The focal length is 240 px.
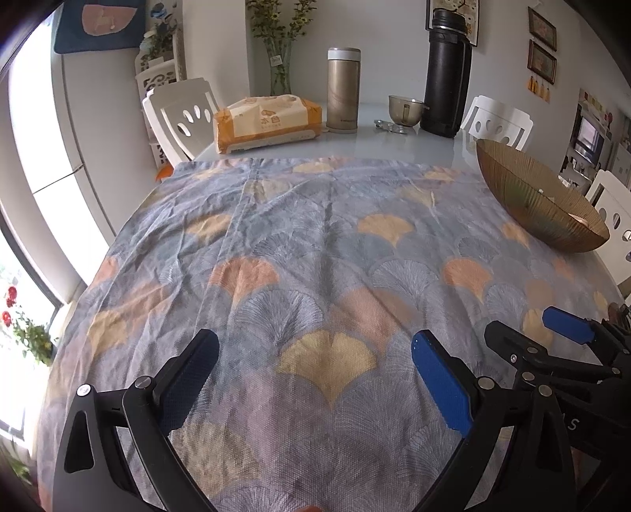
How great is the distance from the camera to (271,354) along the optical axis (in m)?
0.136

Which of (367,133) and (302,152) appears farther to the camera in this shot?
(367,133)

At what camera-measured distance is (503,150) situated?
0.989ft

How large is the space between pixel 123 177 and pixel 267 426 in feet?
3.524

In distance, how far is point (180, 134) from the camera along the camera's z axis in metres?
0.491

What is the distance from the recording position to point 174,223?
0.229 meters

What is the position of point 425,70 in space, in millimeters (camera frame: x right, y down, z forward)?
(478, -819, 699)

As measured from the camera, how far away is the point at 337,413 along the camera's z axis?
112 mm

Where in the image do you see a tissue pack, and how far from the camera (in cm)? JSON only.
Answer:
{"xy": [268, 122], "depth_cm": 36.5}

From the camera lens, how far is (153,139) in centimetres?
82.5

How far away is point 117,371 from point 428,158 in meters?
0.510

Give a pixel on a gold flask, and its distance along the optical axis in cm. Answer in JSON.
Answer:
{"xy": [343, 91], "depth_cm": 40.1}

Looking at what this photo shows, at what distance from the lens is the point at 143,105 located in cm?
35.7

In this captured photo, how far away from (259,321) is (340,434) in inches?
3.40

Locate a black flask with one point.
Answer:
(446, 71)

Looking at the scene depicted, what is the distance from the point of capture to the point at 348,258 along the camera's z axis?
0.195 meters

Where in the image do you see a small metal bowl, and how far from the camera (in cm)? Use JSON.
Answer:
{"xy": [406, 110], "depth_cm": 51.3}

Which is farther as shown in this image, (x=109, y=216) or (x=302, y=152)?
(x=109, y=216)

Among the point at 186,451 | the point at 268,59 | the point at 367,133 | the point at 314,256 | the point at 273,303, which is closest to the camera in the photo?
the point at 186,451

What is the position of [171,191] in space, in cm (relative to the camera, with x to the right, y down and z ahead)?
(-19.4, -9.8, 28.2)

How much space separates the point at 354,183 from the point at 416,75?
916mm

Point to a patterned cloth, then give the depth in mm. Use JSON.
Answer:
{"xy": [323, 252], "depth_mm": 199}
